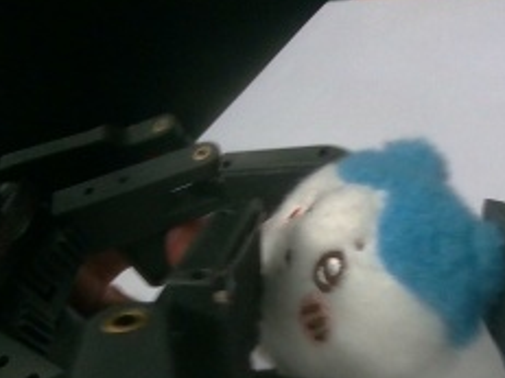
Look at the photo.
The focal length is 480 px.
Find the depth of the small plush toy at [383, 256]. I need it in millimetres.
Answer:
About 87 mm.
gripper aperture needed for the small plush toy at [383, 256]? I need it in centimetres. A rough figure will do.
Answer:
Maybe 5 cm.
